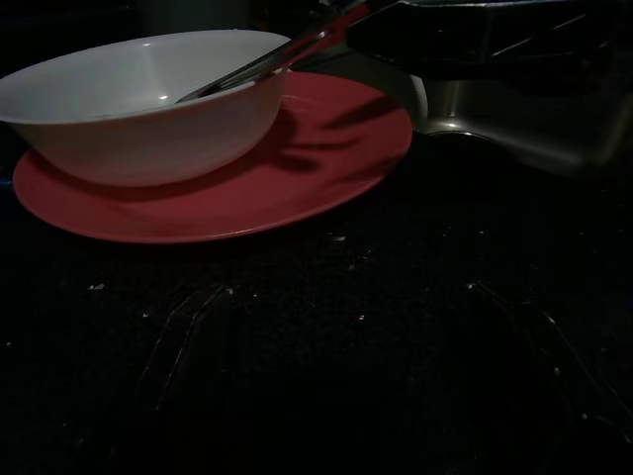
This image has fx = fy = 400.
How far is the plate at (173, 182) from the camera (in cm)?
19.7
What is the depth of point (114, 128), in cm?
15.3
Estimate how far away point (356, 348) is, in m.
0.130
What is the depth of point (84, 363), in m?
0.129
